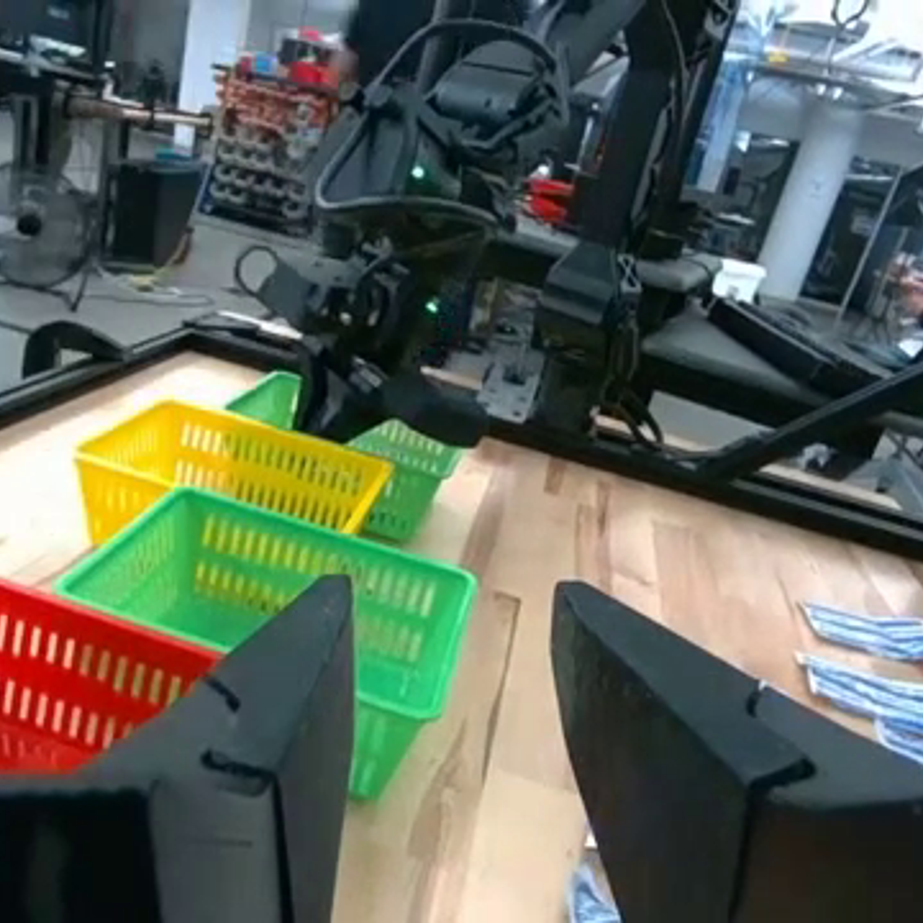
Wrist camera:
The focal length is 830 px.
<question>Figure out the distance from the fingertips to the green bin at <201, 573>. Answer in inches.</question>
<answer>13.3in in a straight line.</answer>
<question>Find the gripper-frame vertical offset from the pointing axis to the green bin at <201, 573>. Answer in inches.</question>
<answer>Move the gripper 5.6in down.</answer>
